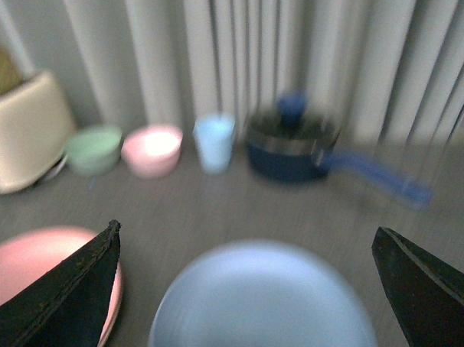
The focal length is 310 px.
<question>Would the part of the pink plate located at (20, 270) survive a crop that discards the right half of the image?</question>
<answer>yes</answer>
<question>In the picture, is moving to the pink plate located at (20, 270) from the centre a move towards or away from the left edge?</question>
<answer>towards</answer>
